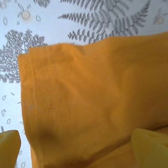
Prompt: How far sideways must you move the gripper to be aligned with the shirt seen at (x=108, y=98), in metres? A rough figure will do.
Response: 0.03 metres right, roughly.

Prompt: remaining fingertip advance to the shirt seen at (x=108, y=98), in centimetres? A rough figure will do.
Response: Estimated 4 centimetres.

